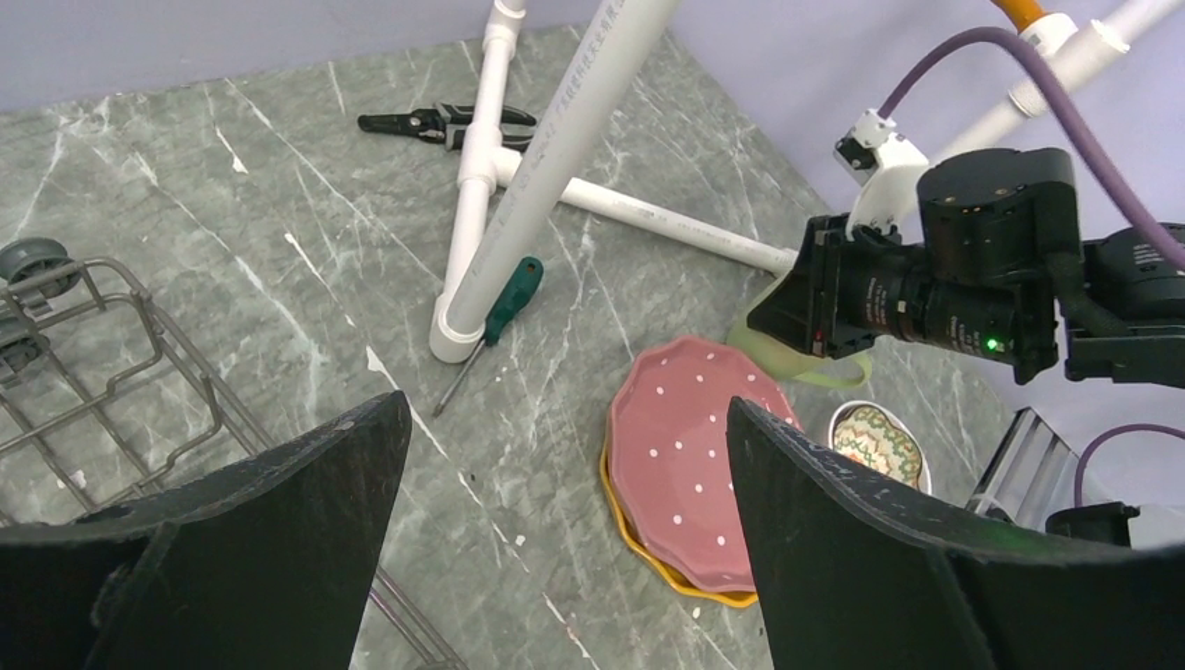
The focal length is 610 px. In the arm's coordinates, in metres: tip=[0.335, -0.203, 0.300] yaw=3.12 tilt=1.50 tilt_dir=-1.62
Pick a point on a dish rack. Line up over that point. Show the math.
Dish rack: at (42, 272)
Where the gripper would land: (407, 606)
Offset right in the picture ≈ -0.213 m
Offset up in the picture ≈ 0.121 m
Picture right, in the arm's axes = (cos(yaw), sin(yaw)) = (cos(3.12), sin(3.12)) = (-1.000, 0.022)
Picture up, in the arm's axes = (-sin(yaw), cos(yaw)) = (-0.022, -1.000)
Move = offset right × picture right + offset up × picture up = -0.213 × (-1.000, 0.022) + 0.121 × (-0.022, -1.000) = (0.210, -0.126) m
Goal = tip + move = (0.335, -0.203) + (0.210, -0.126) = (0.545, -0.329) m
Distance to move = √(0.210² + (-0.126)²) = 0.245 m
Lined up already (within 0.02 m)? 0.245 ≥ 0.02, so no
